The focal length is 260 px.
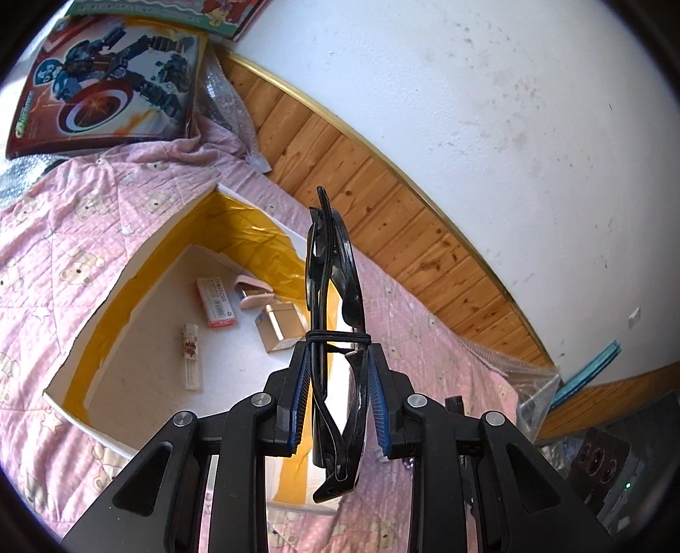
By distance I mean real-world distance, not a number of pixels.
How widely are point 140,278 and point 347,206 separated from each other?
0.529m

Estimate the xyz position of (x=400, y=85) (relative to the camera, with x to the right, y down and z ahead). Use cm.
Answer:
(14.5, -44.5, 46.1)

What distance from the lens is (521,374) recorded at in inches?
32.09

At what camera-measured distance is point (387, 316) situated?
0.593m

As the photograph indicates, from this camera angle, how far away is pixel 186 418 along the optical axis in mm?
62

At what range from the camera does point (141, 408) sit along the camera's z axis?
0.614 ft

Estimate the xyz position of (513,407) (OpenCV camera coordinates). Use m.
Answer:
(0.650, 0.459, 0.720)

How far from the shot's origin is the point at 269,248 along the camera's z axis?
0.351 m

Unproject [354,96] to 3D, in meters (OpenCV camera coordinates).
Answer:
(0.042, -0.429, 0.497)

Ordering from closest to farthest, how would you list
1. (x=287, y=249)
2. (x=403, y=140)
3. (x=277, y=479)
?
(x=277, y=479), (x=287, y=249), (x=403, y=140)

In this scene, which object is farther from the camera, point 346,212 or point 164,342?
point 346,212

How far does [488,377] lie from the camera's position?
78.3cm

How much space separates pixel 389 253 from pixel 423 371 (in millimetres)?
322

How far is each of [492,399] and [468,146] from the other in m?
0.780

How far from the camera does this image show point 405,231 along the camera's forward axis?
65.5 centimetres

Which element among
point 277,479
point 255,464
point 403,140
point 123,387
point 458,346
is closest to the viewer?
point 255,464

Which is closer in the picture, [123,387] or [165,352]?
[123,387]

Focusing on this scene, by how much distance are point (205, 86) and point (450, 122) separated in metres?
0.582

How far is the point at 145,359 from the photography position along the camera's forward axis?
8.69 inches

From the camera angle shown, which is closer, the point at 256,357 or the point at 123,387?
the point at 123,387

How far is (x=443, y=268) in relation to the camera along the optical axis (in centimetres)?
68.7

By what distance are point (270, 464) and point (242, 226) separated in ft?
0.980

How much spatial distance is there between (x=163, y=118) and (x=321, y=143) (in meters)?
0.377
